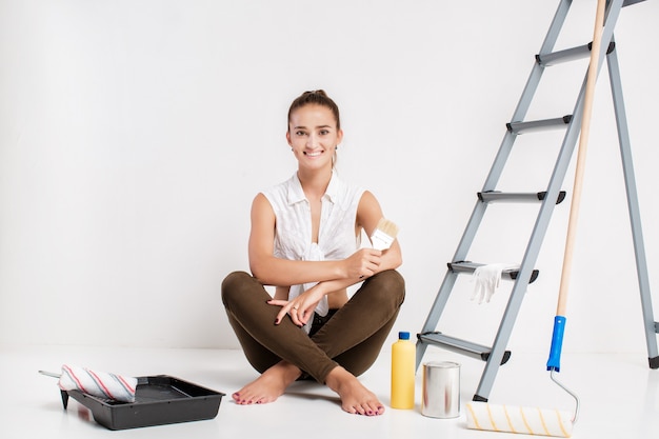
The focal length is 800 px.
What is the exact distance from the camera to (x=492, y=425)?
221 centimetres

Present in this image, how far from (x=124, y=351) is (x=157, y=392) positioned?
1.19 metres

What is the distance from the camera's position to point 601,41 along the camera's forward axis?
110 inches

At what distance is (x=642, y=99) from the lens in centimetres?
379

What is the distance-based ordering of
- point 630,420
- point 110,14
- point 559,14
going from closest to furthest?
point 630,420 → point 559,14 → point 110,14

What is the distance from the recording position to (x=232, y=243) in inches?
146

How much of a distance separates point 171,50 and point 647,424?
8.32 feet

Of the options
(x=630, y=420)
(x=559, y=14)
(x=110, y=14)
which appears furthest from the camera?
(x=110, y=14)

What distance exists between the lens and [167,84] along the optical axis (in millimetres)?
3684

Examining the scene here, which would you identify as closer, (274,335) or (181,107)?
(274,335)

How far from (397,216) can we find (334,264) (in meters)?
1.10

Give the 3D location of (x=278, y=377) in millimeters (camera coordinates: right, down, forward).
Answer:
(-163, 505, 2568)

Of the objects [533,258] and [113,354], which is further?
[113,354]

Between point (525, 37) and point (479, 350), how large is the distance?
5.73 feet

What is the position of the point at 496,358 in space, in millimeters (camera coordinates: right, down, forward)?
(533, 444, 2566)

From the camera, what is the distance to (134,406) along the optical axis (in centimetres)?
214

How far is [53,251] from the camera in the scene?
12.1 ft

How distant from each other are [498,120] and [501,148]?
740mm

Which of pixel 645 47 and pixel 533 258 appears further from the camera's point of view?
pixel 645 47

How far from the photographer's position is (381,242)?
2600 mm

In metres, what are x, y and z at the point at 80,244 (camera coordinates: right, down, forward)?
(-1.14, 0.12, 3.69)

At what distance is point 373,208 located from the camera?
2891 mm

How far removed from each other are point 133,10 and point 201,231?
106cm
